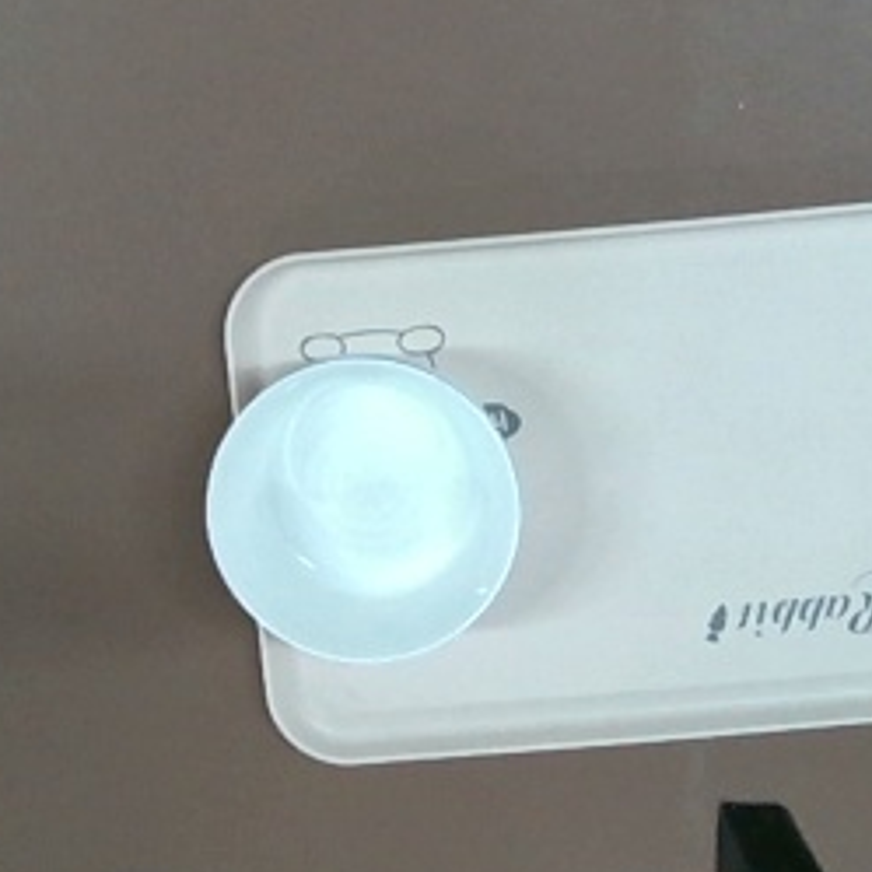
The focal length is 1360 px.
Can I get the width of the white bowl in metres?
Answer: 0.118 m.
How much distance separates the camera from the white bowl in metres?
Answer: 0.552 m.
